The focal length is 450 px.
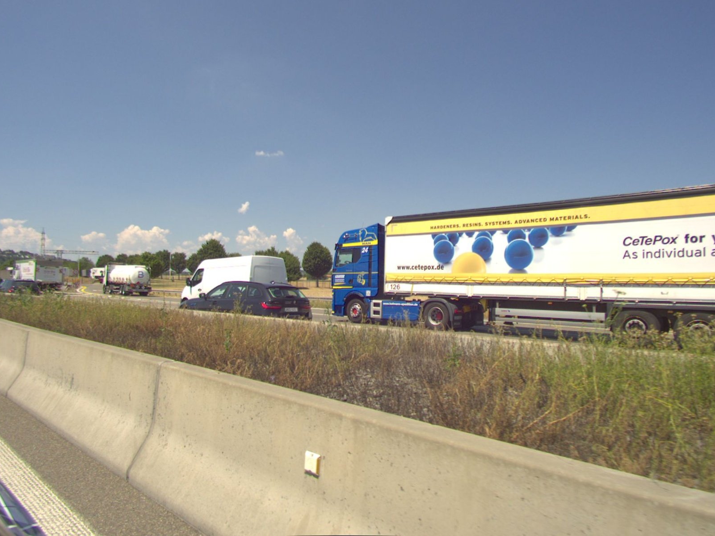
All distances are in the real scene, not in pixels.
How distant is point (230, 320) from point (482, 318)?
9693 mm

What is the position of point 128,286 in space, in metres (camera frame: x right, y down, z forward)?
(-25.52, 2.04, 49.18)

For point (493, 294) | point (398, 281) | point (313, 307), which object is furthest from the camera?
point (398, 281)

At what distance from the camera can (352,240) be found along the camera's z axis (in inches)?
704

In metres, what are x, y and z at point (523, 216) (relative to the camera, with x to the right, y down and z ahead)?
(4.99, -1.50, 13.52)

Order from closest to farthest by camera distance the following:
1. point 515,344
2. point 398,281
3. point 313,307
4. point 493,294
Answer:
point 313,307 → point 515,344 → point 493,294 → point 398,281

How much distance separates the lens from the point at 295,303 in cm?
1014

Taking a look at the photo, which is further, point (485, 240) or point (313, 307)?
point (485, 240)

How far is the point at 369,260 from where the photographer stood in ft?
56.8

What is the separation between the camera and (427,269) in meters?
15.5

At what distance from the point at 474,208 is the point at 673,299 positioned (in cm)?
582

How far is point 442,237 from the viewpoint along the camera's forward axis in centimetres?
1519

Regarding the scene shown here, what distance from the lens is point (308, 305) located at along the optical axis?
33.7 feet

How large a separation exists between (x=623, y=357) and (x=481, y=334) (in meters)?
4.84

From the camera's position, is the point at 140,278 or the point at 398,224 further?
the point at 140,278

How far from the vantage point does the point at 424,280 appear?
50.9 feet

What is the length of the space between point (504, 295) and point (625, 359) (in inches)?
182

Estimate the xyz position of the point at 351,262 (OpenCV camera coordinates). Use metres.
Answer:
(-0.26, -0.20, 17.97)

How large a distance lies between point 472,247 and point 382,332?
396 centimetres

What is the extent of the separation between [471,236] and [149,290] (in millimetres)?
43348

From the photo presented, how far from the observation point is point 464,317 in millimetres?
14905

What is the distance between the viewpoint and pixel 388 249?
1662cm

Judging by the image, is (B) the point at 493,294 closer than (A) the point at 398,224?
Yes
